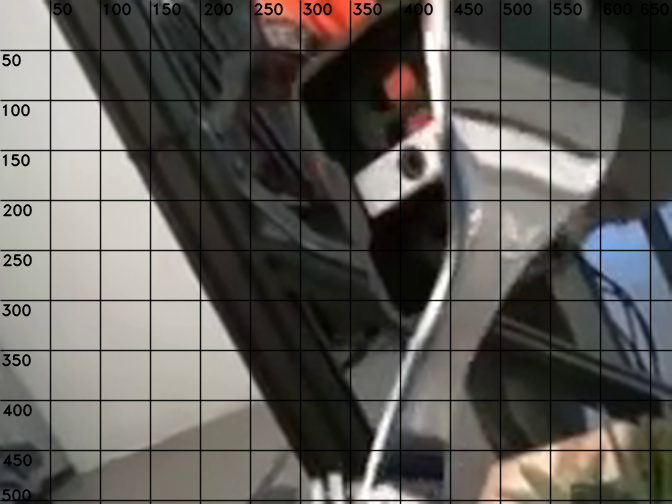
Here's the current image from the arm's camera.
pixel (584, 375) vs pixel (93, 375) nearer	pixel (584, 375)
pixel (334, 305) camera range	1.8 ft
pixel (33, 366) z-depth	14.5 ft
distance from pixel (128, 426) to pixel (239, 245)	13.1 ft
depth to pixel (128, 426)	14.4 ft
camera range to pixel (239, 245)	1.8 ft
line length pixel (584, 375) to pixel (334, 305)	0.4 ft
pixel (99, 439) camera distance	14.6 ft
